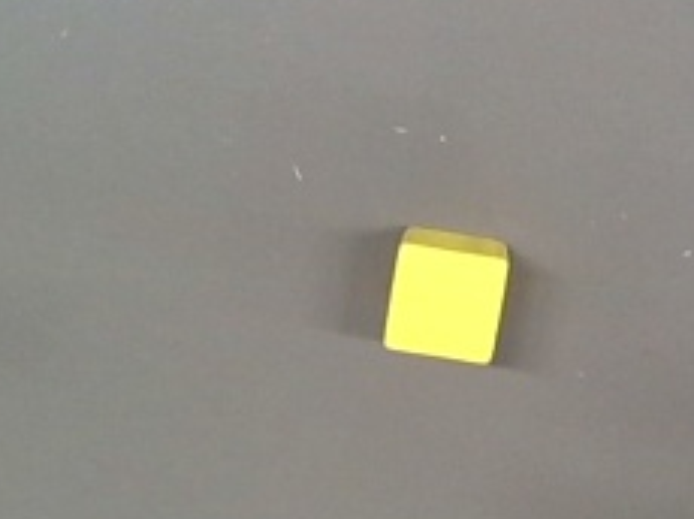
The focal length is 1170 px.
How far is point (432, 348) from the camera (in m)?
0.527
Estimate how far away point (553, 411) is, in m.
0.581
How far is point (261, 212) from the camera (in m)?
0.568
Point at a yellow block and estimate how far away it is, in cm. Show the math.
Pixel: (454, 279)
Opposite edges: (395, 286), (502, 304)
Span in pixels = sqrt((502 - 395)**2 + (304 - 286)**2) = 109 px
Physical span ~ 4.9 cm
Depth = focal length * physical span / span in pixels = 1170 * 4.9 / 109 = 52.6 cm
